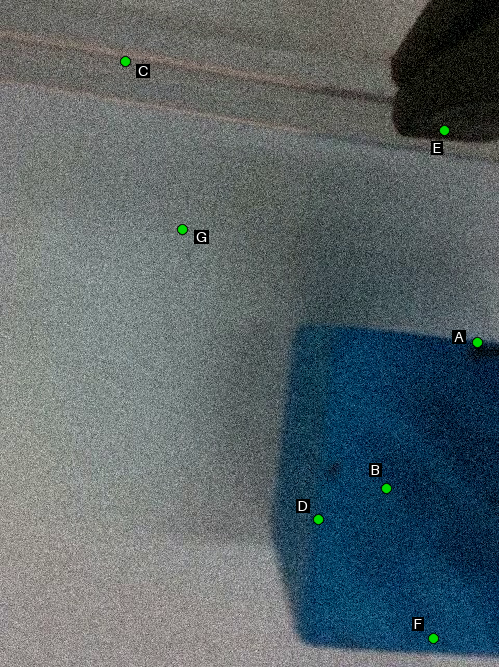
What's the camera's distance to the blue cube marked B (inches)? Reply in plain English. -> About 3.9 in from the camera.
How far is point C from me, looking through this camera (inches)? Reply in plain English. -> About 5.7 in.
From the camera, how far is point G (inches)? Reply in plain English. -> The depth is 5.7 in.
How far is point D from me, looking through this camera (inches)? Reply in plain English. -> 3.9 in, roughly.
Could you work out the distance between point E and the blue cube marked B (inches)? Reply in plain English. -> approx 2.5 in
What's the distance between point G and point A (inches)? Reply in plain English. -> Roughly 2.9 in in a straight line.
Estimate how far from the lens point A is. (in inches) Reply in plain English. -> The depth is 4.0 in.
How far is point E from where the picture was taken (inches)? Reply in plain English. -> Roughly 4.5 in from the viewpoint.
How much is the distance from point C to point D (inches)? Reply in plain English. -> Estimated: 4.3 in.
